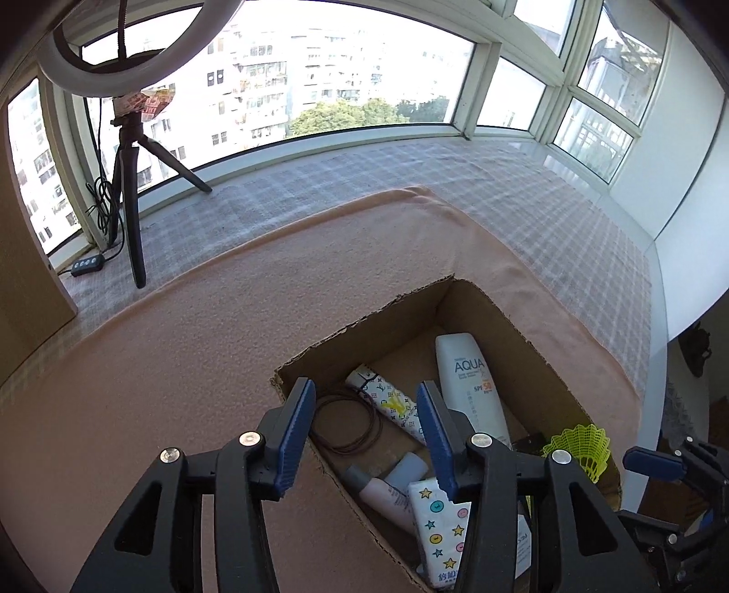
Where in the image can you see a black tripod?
(128, 183)

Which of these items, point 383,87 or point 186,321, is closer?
point 186,321

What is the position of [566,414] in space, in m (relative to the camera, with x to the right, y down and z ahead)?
(0.164, 0.084, 0.175)

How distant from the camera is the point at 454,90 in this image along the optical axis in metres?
0.57

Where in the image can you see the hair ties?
[346,424]

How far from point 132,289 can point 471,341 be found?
0.37 metres

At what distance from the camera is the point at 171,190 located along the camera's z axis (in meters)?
0.33

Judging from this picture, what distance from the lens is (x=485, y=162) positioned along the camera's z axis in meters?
0.58

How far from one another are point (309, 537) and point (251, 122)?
558 millimetres

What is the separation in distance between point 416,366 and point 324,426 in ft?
0.30

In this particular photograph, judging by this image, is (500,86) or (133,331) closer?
(133,331)

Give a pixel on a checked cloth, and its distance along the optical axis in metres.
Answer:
(524, 205), 0.478 metres

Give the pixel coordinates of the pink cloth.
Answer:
(182, 342)

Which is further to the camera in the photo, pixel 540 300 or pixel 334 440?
pixel 540 300

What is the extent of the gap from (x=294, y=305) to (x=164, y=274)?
0.17 meters

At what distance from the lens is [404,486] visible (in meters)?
0.17

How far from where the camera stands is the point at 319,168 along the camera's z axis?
429mm

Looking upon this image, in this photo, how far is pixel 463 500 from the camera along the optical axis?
0.204ft

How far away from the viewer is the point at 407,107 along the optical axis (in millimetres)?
549

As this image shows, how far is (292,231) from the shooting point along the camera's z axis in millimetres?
319

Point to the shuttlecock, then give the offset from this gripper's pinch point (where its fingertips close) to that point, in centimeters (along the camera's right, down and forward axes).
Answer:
[579,447], offset (16.5, 7.1, 2.0)

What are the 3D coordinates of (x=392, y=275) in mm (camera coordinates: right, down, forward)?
(29, -39, 301)
